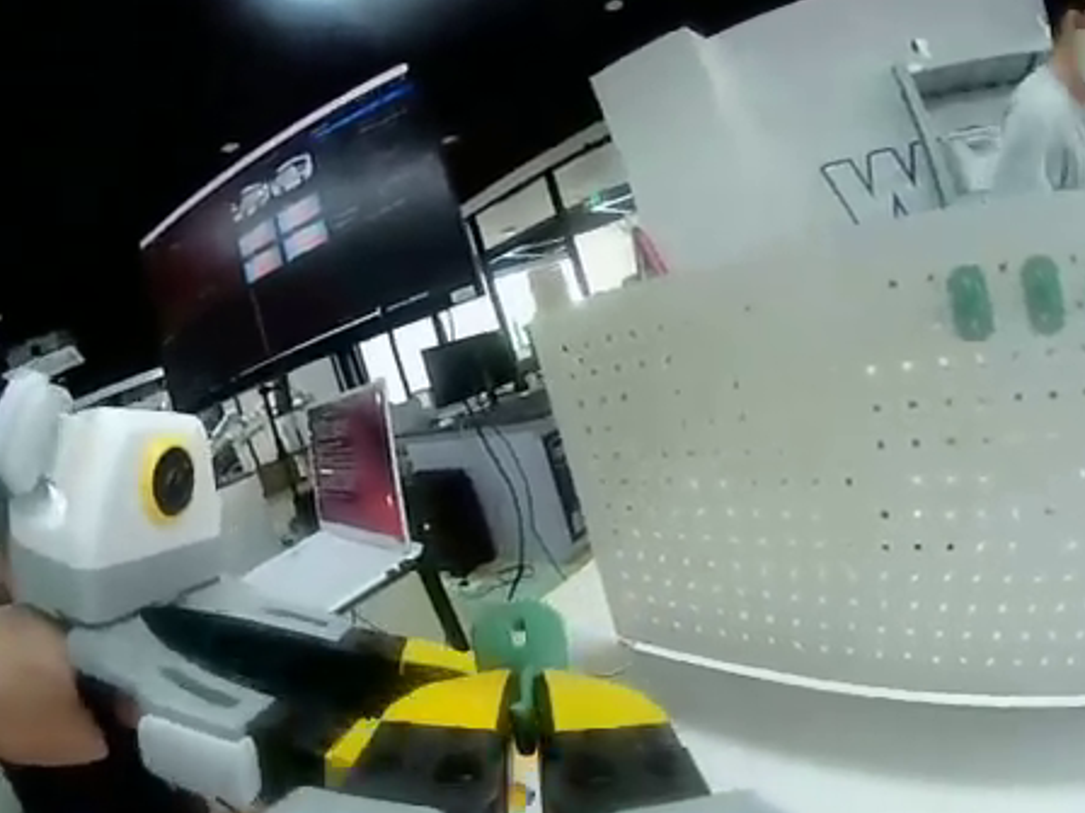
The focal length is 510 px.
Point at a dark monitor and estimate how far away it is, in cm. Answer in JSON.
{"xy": [468, 368], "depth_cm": 305.3}
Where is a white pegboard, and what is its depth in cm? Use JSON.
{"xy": [844, 492], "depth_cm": 30.4}
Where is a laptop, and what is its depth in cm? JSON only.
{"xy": [359, 550], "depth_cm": 77.6}
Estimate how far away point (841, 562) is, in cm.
31.9
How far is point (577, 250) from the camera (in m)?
4.113
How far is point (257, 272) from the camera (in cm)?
66.7
